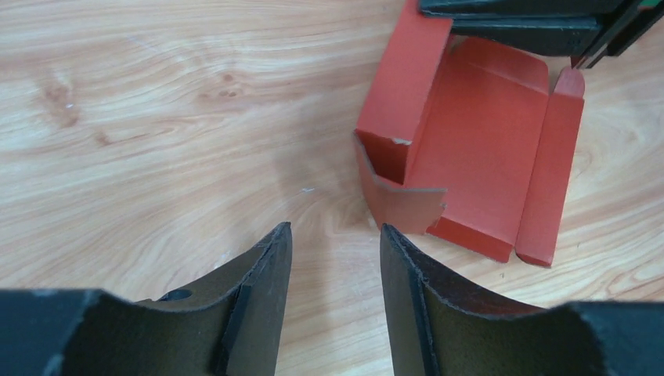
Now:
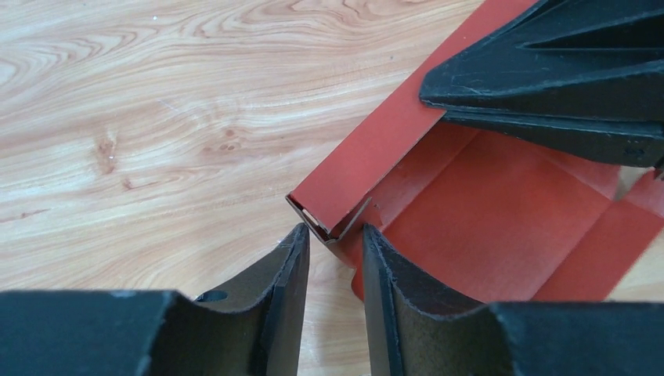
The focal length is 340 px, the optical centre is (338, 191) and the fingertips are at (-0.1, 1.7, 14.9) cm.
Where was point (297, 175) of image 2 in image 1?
[312, 122]
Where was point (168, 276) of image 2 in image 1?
[183, 239]
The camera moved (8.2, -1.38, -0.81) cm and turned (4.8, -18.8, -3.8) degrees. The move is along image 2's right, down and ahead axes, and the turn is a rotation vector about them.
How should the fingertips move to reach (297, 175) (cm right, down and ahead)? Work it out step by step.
Same point in image 1: (312, 122)
Lens distortion: small
Corrected for the turn = (312, 122) rotated by (-4.8, 18.8, 3.8) degrees = (429, 152)
Parallax in x = 429 - 297 = 132 px
Pixels from centre = 429 - 338 = 91 px
Depth = (focal length · move right - pixels from centre · move ahead) / parallax = (340 · 8.2 - 91 · (-0.81)) / 132 = (2788 - (-73.71)) / 132 = 2861.71 / 132 = 21.7 cm
Right of the camera = (x - centre x) · depth / focal length = (297 - 338) · 21.7 / 340 = -2.6 cm
Down from the camera = (y - centre y) · depth / focal length = (175 - 191) · 21.7 / 340 = -1.0 cm
From the fingertips = (right, down, depth) - fingertips = (-2.6, -1.0, 21.7) - (-0.1, 1.7, 14.9) = (-2.5, -2.7, 6.8) cm
Between the fingers? no
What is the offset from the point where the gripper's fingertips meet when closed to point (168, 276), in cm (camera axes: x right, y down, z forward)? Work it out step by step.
Same point in image 1: (183, 239)
Lens distortion: small
Corrected for the turn = (183, 239) rotated by (-4.8, 18.8, 3.8) degrees = (299, 257)
Parallax in x = 299 - 168 = 131 px
Pixels from centre = 299 - 338 = -39 px
Depth = (focal length · move right - pixels from centre · move ahead) / parallax = (340 · 8.2 - (-39) · (-0.81)) / 131 = (2788 - 31.59) / 131 = 2756.41 / 131 = 21.0 cm
Right of the camera = (x - centre x) · depth / focal length = (168 - 338) · 21.0 / 340 = -10.5 cm
Down from the camera = (y - centre y) · depth / focal length = (276 - 191) · 21.0 / 340 = 5.2 cm
From the fingertips = (right, down, depth) - fingertips = (-10.5, 5.2, 21.0) - (-0.1, 1.7, 14.9) = (-10.4, 3.5, 6.1) cm
Between the fingers? no
